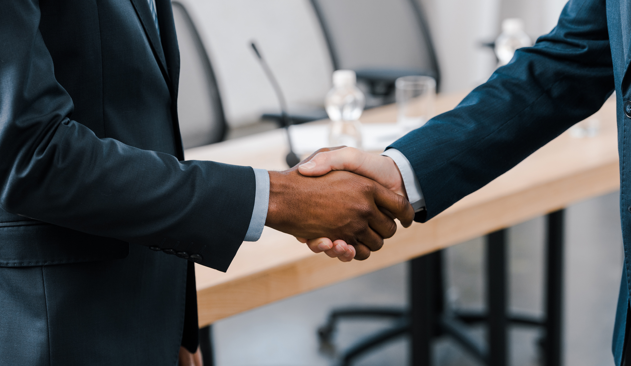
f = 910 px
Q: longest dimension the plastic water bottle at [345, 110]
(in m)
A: ~0.20 m
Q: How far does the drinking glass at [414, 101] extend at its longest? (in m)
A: ~0.15 m
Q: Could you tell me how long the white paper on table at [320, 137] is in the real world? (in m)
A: ~0.30 m
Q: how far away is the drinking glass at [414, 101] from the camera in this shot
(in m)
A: ~2.51 m
